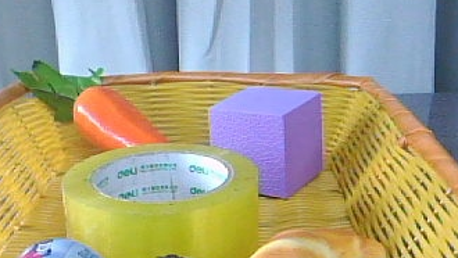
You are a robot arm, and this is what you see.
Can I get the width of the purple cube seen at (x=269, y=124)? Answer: about 8.0 cm
